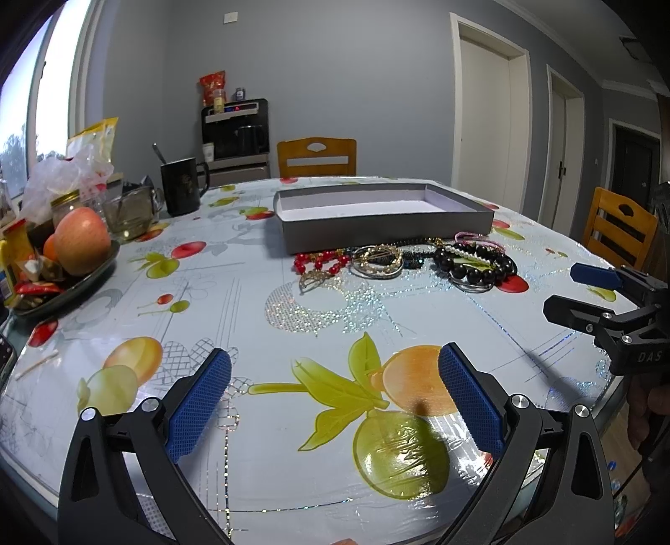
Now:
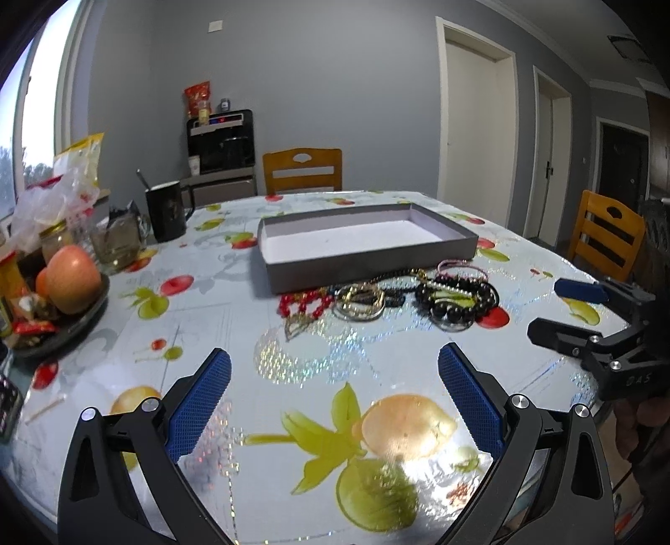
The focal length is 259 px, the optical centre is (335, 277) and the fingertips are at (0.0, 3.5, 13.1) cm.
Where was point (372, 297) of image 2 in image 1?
[390, 256]
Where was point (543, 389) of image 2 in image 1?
[565, 353]
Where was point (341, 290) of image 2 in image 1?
[358, 250]
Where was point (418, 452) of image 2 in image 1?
[446, 407]
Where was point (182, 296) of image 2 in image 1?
[194, 258]
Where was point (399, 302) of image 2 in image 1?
[417, 264]
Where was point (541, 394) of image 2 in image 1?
[562, 360]
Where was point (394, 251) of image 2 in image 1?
[411, 217]
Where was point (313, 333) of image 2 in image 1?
[328, 288]
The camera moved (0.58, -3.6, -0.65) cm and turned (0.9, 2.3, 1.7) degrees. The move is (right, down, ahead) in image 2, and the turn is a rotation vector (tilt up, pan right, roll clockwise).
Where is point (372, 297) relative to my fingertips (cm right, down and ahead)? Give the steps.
In image 1: (390, 256)
Lens distortion: small
With the camera's turn undone = (390, 256) rotated by (-0.9, -2.3, -1.7) degrees = (379, 259)
Parallax in y = 259 - 297 = -38 px
Pixels from centre = 259 - 277 = -18 px
Depth = (focal length · move down - pixels from centre · move ahead) / parallax = (259 · (-3.6) - (-18) · (-0.65)) / (-38) = (-932.4 - 11.7) / (-38) = -944.1 / (-38) = 24.8 cm
Right of the camera = (x - centre x) · depth / focal length = (372 - 335) · 24.8 / 259 = 3.5 cm
Down from the camera = (y - centre y) · depth / focal length = (297 - 277) · 24.8 / 259 = 1.9 cm
From the fingertips = (right, down, depth) - fingertips = (3.5, 1.9, 24.8) - (0.0, 3.5, 13.1) = (3.5, -1.6, 11.7) cm
Would the fingertips close on that exact spot? no
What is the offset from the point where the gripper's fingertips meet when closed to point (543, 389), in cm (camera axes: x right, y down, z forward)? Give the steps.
In image 1: (565, 353)
Lens distortion: too large to triangulate
Depth ≈ 14.0 cm
Right of the camera ≈ 16.4 cm
Down from the camera ≈ 8.8 cm
From the fingertips = (right, down, depth) - fingertips = (16.4, 8.8, 14.0) - (0.0, 3.5, 13.1) = (16.4, 5.3, 0.9) cm
Would the fingertips close on that exact spot? no
